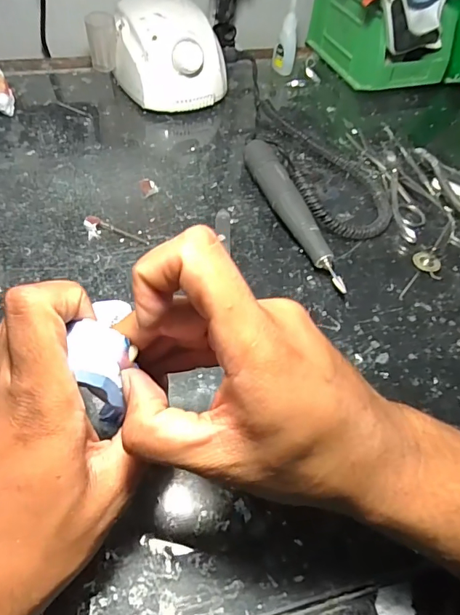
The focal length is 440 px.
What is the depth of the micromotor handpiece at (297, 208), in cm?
37.4
